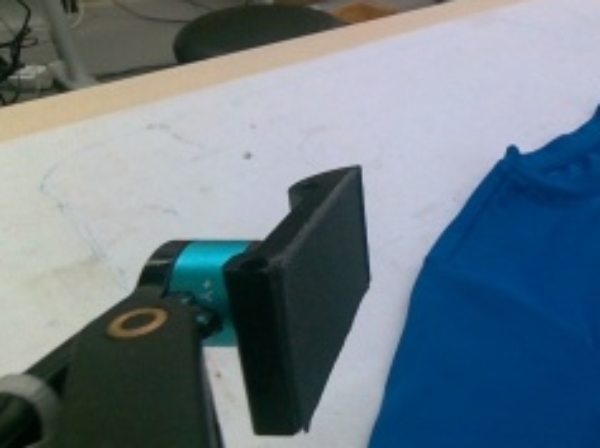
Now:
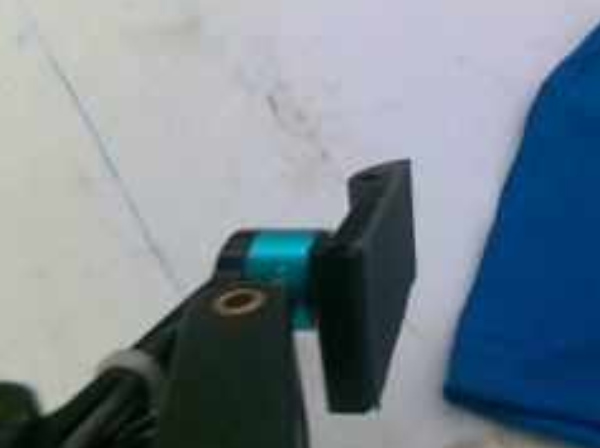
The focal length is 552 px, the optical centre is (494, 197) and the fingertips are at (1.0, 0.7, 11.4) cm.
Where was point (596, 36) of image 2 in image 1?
[477, 196]
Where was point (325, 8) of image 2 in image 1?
[224, 215]
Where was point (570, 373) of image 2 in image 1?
out of view
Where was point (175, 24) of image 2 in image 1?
[78, 261]
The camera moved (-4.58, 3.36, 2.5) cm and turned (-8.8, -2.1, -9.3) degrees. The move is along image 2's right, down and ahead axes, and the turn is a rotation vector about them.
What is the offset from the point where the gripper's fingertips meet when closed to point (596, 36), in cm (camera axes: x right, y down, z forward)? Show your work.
Match in image 1: (477, 196)
Lens distortion: small
Without the rotation = (477, 196) rotated by (8.8, 2.1, 9.3) degrees = (504, 110)
Parallax in x = 504 − 596 = -92 px
Pixels from centre = 504 − 494 = 10 px
Depth = (focal length × move right − pixels from centre × move ahead) ÷ parallax = (552 × (-4.58) − 10 × 2.5) ÷ (-92) = (-2528.16 − 25) ÷ (-92) = -2553.16 ÷ (-92) = 27.8 cm
Right of the camera = (x − centre x) × depth ÷ focal length = (596 − 494) × 27.8 ÷ 552 = 5.1 cm
Down from the camera = (y − centre y) × depth ÷ focal length = (36 − 197) × 27.8 ÷ 552 = -8.1 cm
Offset = (right, down, depth) − fingertips = (5.1, -8.1, 27.8) − (1.0, 0.7, 11.4) = (4.1, -8.8, 16.4) cm
Is that point where the fingertips would close? no
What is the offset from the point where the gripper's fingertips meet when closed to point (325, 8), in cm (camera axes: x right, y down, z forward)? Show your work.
Match in image 1: (224, 215)
Lens distortion: small
Without the rotation = (224, 215) rotated by (8.8, 2.1, 9.3) degrees = (253, 88)
Parallax in y = 88 − 8 = 80 px
Pixels from centre = 88 − 197 = -109 px
Depth = (focal length × move down − pixels from centre × move ahead) ÷ parallax = (552 × 3.36 − (-109) × 2.5) ÷ 80 = (1854.72 − (-272.5)) ÷ 80 = 2127.22 ÷ 80 = 26.6 cm
Right of the camera = (x − centre x) × depth ÷ focal length = (325 − 494) × 26.6 ÷ 552 = -8.1 cm
Down from the camera = (y − centre y) × depth ÷ focal length = (8 − 197) × 26.6 ÷ 552 = -9.1 cm
Offset = (right, down, depth) − fingertips = (-8.1, -9.1, 26.6) − (1.0, 0.7, 11.4) = (-9.1, -9.8, 15.2) cm
Is that point where the fingertips would close? no
